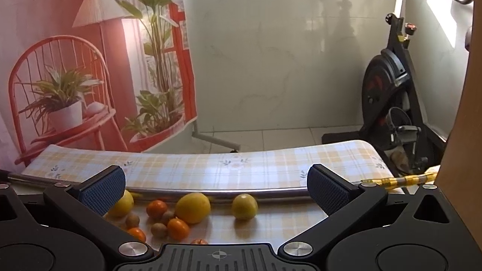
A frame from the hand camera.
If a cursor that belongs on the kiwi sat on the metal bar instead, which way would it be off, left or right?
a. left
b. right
b
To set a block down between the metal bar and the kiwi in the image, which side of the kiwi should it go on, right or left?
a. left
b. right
b
